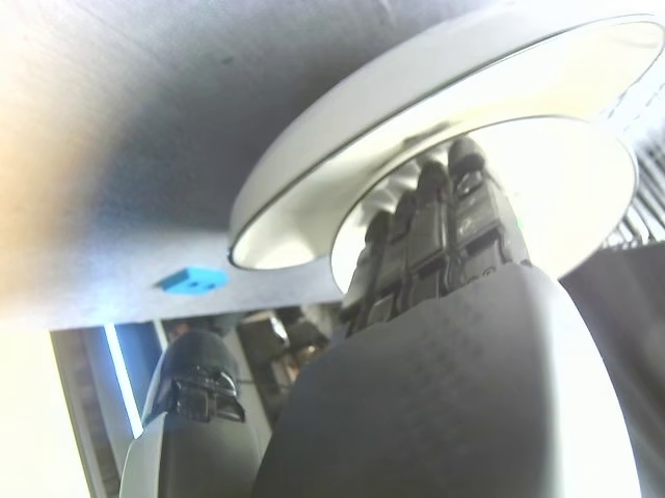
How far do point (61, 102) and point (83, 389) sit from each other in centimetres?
44.8

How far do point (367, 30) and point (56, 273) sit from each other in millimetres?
179

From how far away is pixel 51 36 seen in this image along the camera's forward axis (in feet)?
0.24

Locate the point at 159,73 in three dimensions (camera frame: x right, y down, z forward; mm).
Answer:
(-53, -52, 92)

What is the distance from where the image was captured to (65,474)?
0.36 metres

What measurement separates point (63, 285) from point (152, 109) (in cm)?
13.4

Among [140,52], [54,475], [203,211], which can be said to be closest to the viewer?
[140,52]

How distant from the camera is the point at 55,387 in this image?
1.268 feet

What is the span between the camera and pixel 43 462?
35.2 centimetres

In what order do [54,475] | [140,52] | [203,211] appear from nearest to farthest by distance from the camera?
[140,52]
[203,211]
[54,475]

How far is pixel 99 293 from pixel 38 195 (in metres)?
0.10

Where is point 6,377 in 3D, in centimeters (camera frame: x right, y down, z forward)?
(-38.3, 12.3, 36.3)

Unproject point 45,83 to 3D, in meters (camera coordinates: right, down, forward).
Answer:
(-0.078, -0.046, 0.083)

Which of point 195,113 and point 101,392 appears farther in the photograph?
point 101,392

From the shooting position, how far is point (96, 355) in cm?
43.5

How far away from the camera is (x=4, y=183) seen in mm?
104

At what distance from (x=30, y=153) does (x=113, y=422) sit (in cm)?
43.9

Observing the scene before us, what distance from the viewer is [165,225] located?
0.16m

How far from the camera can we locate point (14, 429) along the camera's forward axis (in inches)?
13.80

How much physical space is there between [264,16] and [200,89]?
29mm

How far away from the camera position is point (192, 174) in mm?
135

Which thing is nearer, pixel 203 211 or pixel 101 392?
pixel 203 211

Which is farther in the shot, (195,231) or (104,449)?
(104,449)
